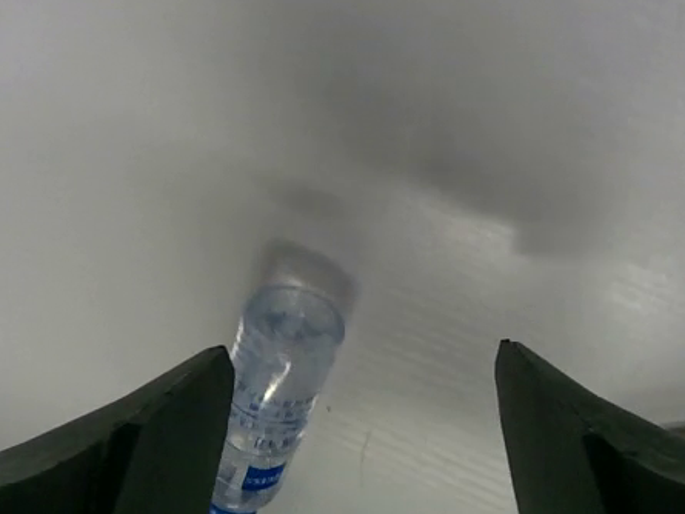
Operator: How far does the camera sit from the spot at column 544, row 140?
A) 22 in
B) 11 in
C) 6 in
Robot: C) 6 in
Operator: What depth would a depth sensor at the camera report for the spot at column 324, row 287?
A) 4 in
B) 8 in
Robot: B) 8 in
Operator: Between the spot at column 33, row 459 and the spot at column 324, row 287, what's the distance?
A) 3 in
B) 5 in
Robot: B) 5 in
Operator: In this picture, how far from the camera is the spot at column 168, row 199?
A) 4 in
B) 14 in
C) 8 in
D) 24 in
Robot: C) 8 in
Operator: how far away is the spot at column 365, row 179 from the camera in this shot
A) 7 in
B) 20 in
C) 14 in
D) 10 in
Robot: A) 7 in
Operator: Determine whether the spot at column 293, row 430 or the spot at column 205, row 110 is closer to the camera.
A) the spot at column 293, row 430
B) the spot at column 205, row 110
Robot: B) the spot at column 205, row 110
Operator: depth from camera for the spot at column 33, row 459
A) 2 in
B) 3 in
Robot: B) 3 in
